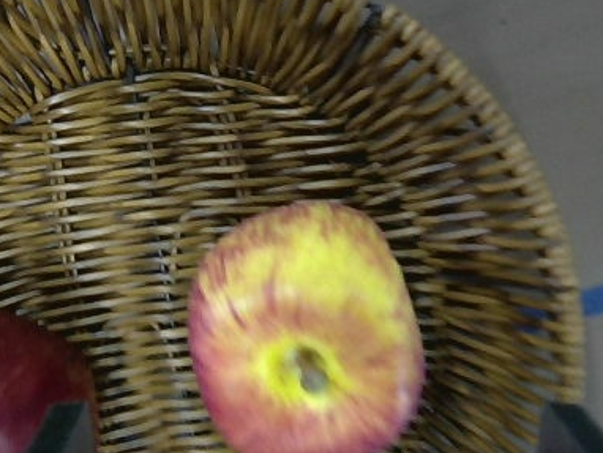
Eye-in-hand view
Tell me the distance from the camera to the surface at 163,351. Give it in millimeters. No need to be exact.
It's about 249 mm away.
For this image, is the camera closer to the surface at 278,360 or not, when compared with the surface at 125,62? Yes or no?
Yes
Let me check the distance from the surface at 152,30 to the surface at 125,62. Give it in millimeters. No need to be exact.
15 mm or so.
